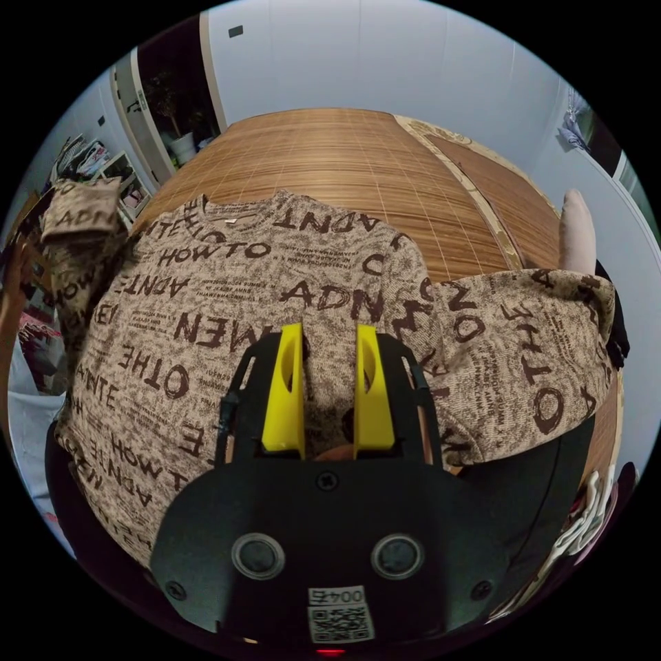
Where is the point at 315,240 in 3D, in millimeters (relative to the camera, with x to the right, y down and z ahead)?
(-22, -132, 249)

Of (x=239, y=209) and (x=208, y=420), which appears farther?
(x=239, y=209)

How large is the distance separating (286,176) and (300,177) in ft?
0.115

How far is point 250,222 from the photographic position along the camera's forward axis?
0.869ft

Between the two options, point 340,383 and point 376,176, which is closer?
point 340,383

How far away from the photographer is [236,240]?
0.253 metres

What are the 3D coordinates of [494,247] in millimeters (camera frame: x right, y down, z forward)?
(311, -168, 265)

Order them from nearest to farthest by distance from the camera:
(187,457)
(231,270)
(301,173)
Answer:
(187,457) → (231,270) → (301,173)

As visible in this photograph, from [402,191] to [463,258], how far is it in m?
0.184

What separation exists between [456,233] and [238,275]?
1.188 ft

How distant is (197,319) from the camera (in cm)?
21.4

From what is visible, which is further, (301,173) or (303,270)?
(301,173)

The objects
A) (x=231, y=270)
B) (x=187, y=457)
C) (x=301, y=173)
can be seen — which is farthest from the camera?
(x=301, y=173)

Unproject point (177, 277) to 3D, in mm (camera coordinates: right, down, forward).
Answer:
(-241, -92, 236)

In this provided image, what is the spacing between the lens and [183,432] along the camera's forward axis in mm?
169

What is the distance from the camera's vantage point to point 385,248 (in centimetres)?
22.2

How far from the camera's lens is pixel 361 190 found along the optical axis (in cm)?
29.9

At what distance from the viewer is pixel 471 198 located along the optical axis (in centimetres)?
32.4

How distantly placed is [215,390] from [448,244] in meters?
0.386

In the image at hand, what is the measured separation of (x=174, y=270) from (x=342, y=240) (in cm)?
27.2

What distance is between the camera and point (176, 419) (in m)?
0.173

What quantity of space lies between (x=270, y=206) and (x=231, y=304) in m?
0.179

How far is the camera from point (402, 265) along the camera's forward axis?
0.208 meters
